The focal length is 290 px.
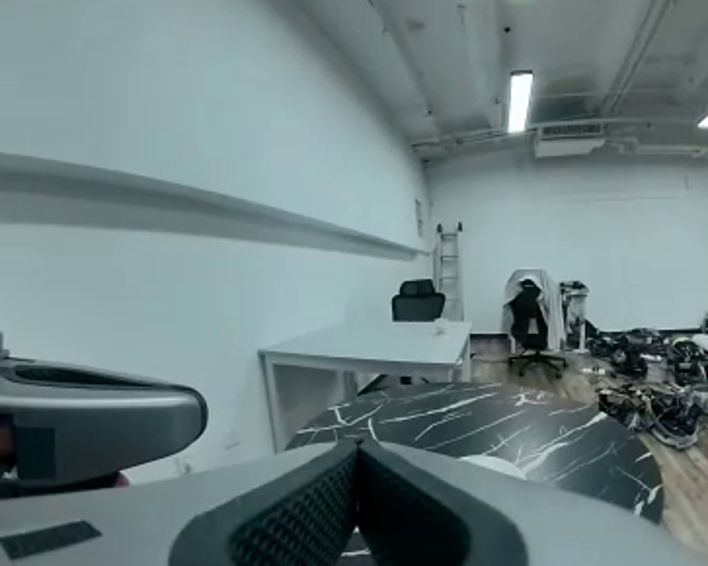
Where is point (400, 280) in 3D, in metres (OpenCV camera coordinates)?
(0.564, -0.035, 3.489)

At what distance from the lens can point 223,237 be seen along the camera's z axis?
129.5 centimetres

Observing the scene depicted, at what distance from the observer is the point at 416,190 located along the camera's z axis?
3906mm

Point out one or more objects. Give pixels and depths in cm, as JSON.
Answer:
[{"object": "table", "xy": [517, 424], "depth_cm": 60.2}]

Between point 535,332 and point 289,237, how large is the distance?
2.344 metres

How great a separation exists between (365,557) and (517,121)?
12.119ft

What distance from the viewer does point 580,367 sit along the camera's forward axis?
2.448m

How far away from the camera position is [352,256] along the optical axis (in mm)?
2438

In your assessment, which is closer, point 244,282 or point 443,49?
point 244,282

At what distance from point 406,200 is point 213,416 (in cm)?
310.2

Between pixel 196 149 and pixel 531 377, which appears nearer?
pixel 196 149

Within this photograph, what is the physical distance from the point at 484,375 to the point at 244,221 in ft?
8.588

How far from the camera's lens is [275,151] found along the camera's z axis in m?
1.427

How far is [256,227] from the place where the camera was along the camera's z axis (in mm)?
1487

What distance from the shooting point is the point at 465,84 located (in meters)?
2.806

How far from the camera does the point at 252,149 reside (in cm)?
127.7

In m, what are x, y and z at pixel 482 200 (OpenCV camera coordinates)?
(1.947, -1.268, 4.136)

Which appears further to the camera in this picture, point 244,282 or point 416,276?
point 416,276
